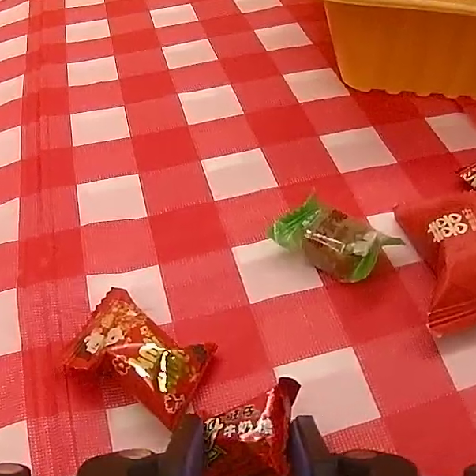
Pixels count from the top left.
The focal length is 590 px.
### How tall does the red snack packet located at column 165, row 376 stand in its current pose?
1.8 centimeters

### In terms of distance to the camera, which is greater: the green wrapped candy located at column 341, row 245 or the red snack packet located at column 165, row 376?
The green wrapped candy

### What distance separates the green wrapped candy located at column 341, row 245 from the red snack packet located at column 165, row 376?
7.8 centimeters

